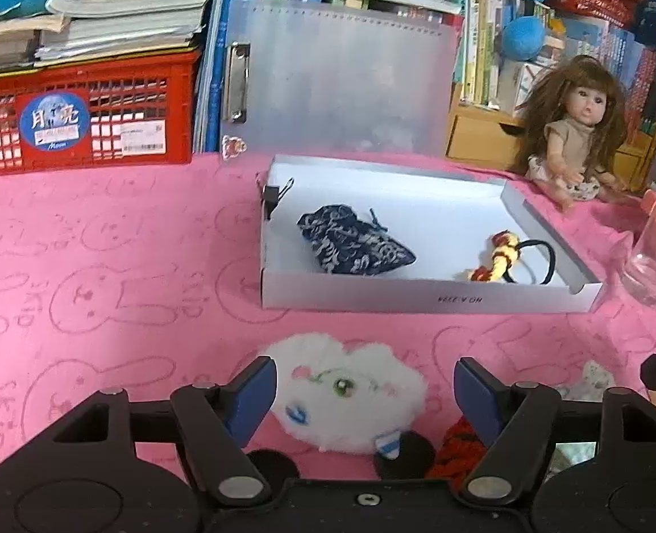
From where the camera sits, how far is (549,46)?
55.5cm

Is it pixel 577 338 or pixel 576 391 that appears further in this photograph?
pixel 577 338

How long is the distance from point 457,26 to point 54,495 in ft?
2.043

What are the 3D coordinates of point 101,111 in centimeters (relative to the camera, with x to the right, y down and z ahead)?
(-28.0, -18.6, 44.0)

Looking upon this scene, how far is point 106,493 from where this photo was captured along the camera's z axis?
5.4cm

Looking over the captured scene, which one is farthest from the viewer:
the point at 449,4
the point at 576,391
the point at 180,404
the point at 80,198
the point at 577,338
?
the point at 449,4

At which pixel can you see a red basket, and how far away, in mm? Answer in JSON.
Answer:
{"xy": [69, 115], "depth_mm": 430}

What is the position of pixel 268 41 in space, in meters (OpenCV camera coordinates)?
(-0.077, -0.268, 0.453)

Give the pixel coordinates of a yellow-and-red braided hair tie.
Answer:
(506, 262)

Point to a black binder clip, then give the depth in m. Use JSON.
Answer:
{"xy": [273, 191], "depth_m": 0.381}

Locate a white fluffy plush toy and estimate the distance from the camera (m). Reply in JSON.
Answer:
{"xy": [353, 399], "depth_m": 0.198}

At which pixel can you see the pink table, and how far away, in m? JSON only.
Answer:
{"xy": [86, 257], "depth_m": 0.321}

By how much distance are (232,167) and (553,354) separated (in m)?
0.405

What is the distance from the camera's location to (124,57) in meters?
0.397

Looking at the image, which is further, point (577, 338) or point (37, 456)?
point (577, 338)

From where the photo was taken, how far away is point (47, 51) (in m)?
0.360

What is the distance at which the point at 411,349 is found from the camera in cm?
28.4

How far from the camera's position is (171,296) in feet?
0.975

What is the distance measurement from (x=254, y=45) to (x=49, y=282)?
34.5 centimetres

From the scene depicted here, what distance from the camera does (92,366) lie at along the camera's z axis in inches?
9.20

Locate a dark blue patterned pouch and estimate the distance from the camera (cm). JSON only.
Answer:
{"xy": [353, 248], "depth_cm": 31.9}

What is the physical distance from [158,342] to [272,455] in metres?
0.111

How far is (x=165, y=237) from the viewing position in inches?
14.09
